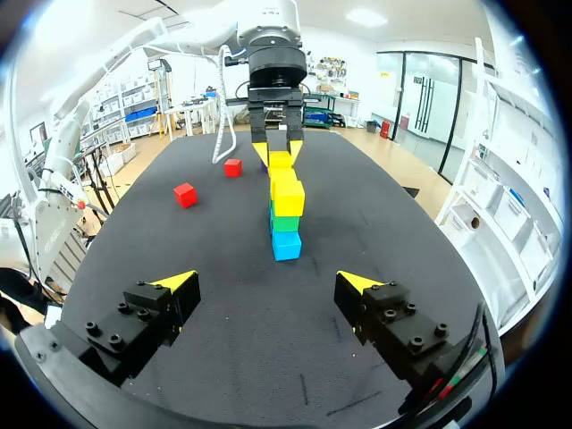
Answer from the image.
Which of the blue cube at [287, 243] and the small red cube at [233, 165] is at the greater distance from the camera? The small red cube.
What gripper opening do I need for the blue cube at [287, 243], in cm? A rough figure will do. 3 cm.
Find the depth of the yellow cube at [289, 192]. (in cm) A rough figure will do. 20 cm.
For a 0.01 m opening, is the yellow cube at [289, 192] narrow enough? No.
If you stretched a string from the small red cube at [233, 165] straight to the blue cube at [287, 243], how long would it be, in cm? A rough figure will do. 23 cm.
